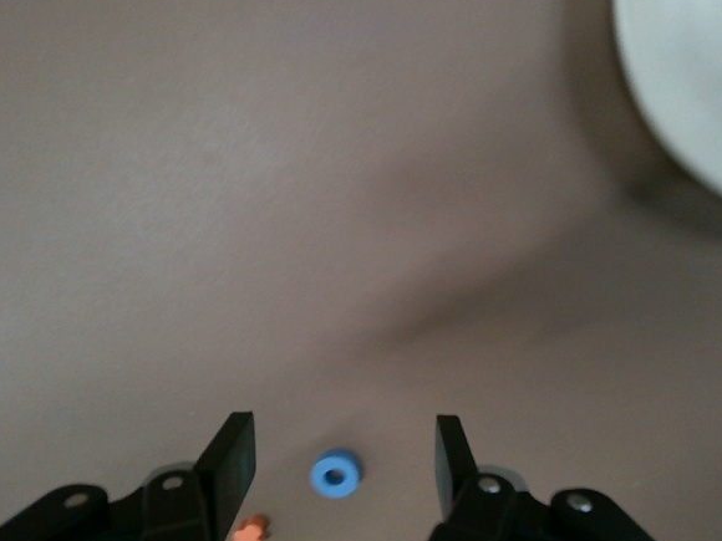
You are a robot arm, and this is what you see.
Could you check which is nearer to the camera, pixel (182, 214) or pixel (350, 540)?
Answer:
Pixel (182, 214).
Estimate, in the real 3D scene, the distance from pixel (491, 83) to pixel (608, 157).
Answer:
Approx. 6.3 cm.
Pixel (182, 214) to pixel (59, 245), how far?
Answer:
Approx. 6.8 cm.
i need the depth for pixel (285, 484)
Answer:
Approx. 27.1 cm.
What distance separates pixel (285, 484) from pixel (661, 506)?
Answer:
Approx. 20.6 cm.
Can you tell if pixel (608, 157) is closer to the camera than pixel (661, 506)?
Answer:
Yes.
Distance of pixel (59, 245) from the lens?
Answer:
Approx. 24.8 cm.
